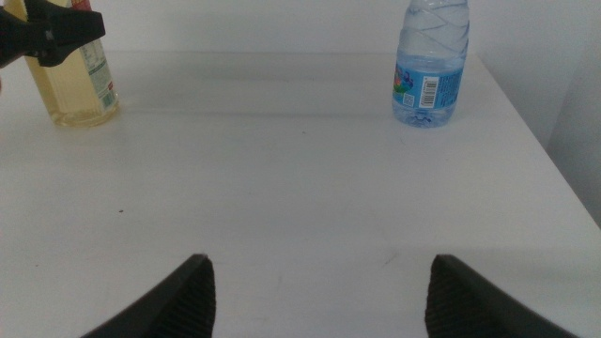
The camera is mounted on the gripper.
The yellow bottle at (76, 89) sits 17 in from the camera.
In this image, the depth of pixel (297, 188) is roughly 14 in.
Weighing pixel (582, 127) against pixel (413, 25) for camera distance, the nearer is pixel (413, 25).
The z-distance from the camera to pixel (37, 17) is 13 in.
